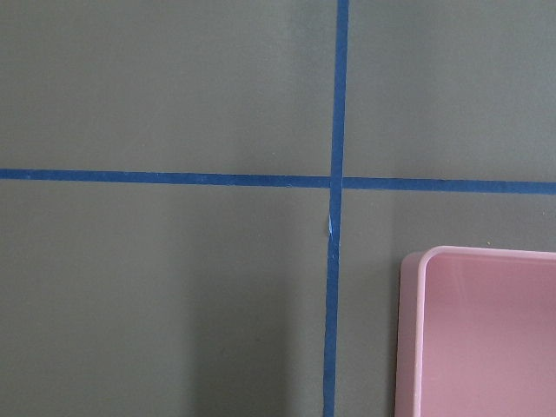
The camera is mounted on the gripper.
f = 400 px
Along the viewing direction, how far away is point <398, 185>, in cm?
34.5

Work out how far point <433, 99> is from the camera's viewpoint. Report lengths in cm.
34.5

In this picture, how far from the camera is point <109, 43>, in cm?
37.8

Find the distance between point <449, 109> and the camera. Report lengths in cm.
34.4

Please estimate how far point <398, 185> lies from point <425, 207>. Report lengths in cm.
2.9

